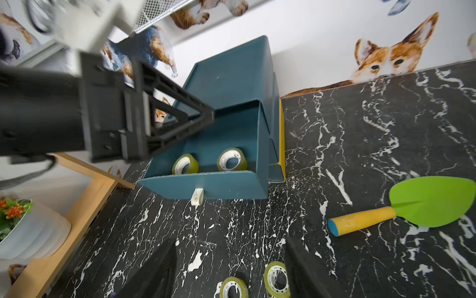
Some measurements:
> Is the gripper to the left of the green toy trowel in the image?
yes
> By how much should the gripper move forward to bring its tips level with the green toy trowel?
6.2 in
